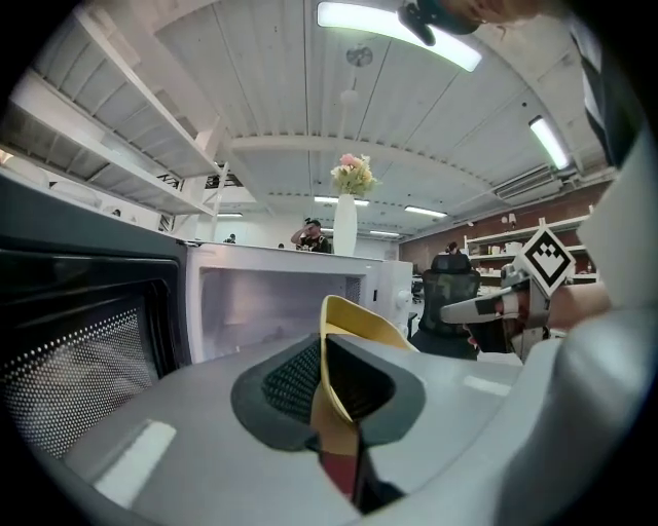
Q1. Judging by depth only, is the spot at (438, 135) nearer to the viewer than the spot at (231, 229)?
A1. yes

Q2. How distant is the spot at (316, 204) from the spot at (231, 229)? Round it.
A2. about 2.6 m

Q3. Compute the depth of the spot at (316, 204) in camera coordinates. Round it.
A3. about 4.1 m

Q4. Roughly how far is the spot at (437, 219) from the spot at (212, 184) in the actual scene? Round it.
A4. about 6.7 m

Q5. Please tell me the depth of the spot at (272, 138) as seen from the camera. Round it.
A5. about 1.9 m

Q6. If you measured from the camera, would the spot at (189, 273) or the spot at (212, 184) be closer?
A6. the spot at (189, 273)

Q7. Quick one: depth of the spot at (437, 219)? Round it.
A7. about 3.8 m

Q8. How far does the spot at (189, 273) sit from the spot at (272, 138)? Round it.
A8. about 2.6 m

